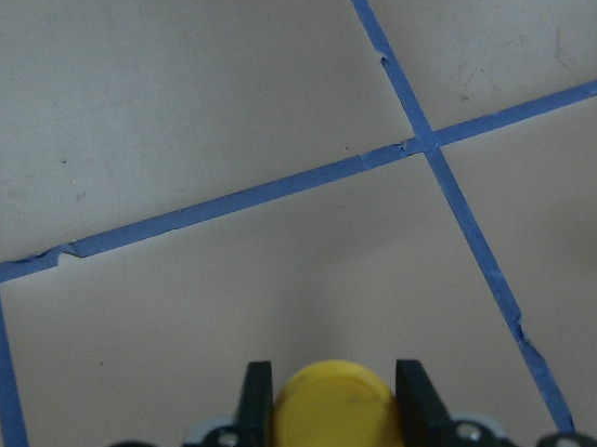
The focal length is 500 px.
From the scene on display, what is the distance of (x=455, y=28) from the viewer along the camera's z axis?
1.022ft

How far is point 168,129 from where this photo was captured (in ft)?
0.91

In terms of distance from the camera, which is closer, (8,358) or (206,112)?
(8,358)

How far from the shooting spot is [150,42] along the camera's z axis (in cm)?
29.2

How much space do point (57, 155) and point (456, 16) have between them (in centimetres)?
25.1

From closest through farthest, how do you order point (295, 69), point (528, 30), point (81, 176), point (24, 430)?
point (24, 430), point (81, 176), point (295, 69), point (528, 30)

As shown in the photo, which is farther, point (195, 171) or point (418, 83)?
point (418, 83)

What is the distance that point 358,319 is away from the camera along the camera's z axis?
0.827 feet

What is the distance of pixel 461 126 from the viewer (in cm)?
29.0

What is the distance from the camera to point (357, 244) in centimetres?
26.4

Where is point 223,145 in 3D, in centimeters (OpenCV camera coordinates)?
(-4.1, -4.3, 27.6)

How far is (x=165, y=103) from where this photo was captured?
0.922ft

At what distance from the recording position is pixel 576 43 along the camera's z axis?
1.032ft

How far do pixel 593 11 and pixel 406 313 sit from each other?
23.9 centimetres

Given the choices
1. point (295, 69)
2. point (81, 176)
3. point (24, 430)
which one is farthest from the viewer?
point (295, 69)

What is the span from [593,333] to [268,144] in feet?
0.64

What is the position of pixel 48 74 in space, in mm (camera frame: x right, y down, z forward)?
(-141, -84, 281)

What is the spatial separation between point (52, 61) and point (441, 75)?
0.23m

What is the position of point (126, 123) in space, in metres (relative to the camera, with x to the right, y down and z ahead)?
(-0.095, -0.055, 0.275)

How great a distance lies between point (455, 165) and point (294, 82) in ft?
0.34

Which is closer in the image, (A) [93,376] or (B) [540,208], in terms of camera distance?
(A) [93,376]

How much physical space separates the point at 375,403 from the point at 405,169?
6.32 inches

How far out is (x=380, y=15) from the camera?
310 mm
